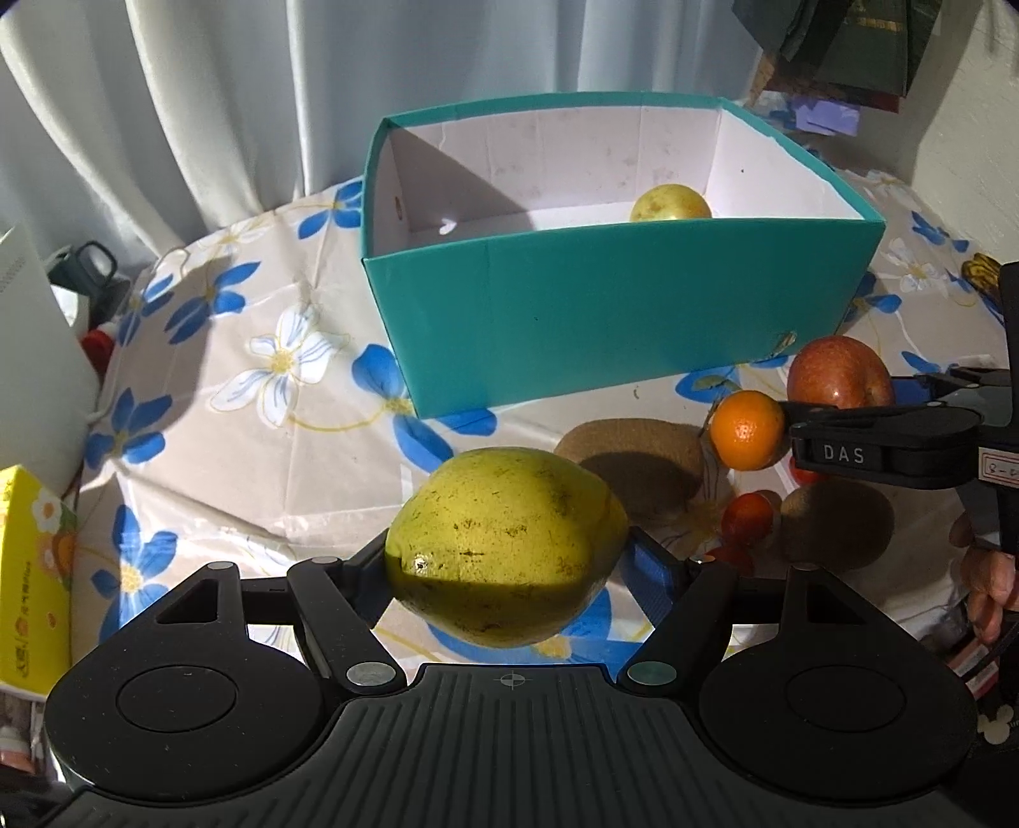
- Which object is physically narrower, the teal-edged box at (514,280) or the yellow-green fruit at (500,550)?
A) the teal-edged box
B) the yellow-green fruit
- B
- does moving the teal-edged box at (514,280) to the yellow-green fruit at (500,550) mean bringing it closer to the camera or farther from the camera?
A) closer
B) farther
- A
- In the image, to move the yellow-green fruit at (500,550) to the teal-edged box at (514,280), is the direction down or up?
A) up
B) down
- A
